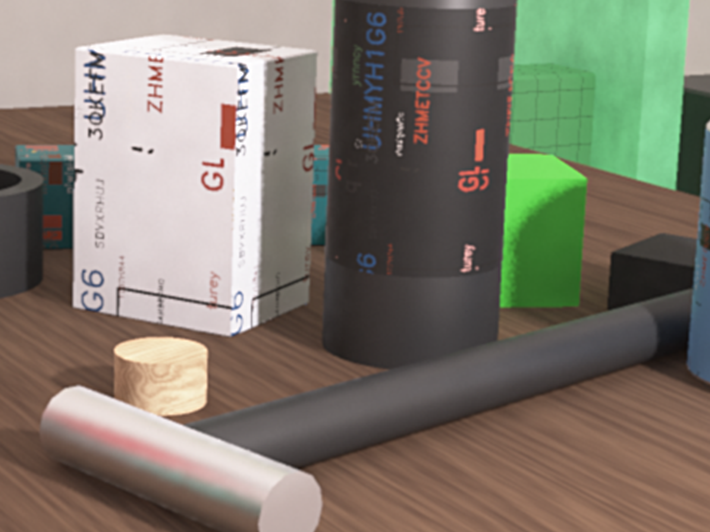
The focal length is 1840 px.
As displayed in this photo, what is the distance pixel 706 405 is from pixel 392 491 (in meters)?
0.167

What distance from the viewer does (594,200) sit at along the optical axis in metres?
1.125

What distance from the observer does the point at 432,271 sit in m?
0.752

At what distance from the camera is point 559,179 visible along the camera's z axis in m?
0.857

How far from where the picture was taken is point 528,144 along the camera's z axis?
2051 mm

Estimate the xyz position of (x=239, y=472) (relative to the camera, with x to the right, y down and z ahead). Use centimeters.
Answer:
(-3.5, 6.3, 56.8)

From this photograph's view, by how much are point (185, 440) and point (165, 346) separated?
0.411 ft

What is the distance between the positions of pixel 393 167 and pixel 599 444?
0.470 feet

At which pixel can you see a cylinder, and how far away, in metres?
(162,375), 0.690 metres

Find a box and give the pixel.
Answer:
[192, 180]

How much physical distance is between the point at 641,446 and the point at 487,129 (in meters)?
0.149

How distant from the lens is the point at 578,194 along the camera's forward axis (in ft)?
2.824

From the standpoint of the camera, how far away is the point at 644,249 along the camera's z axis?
870mm

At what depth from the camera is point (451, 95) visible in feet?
2.413

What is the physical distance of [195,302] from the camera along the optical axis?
804 mm

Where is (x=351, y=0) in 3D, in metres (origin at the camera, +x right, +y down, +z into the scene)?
(-0.001, -0.107, 0.741)
